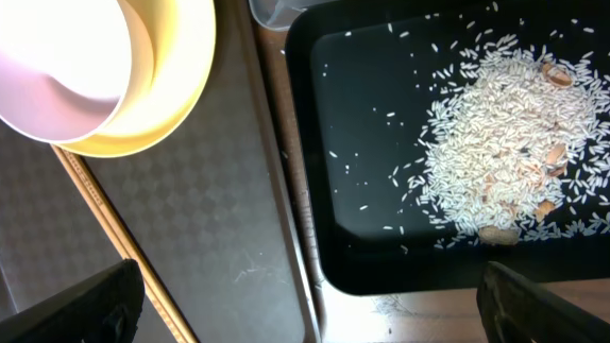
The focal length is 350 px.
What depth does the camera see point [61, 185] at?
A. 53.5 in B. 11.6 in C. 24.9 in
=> B. 11.6 in
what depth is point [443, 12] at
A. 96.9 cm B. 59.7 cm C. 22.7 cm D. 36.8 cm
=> C. 22.7 cm
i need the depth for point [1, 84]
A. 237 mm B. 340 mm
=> A. 237 mm
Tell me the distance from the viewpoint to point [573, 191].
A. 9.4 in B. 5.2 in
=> A. 9.4 in
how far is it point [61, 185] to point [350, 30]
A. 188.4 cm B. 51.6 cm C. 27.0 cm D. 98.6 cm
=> C. 27.0 cm
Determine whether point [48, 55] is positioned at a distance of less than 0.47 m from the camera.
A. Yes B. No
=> A. Yes
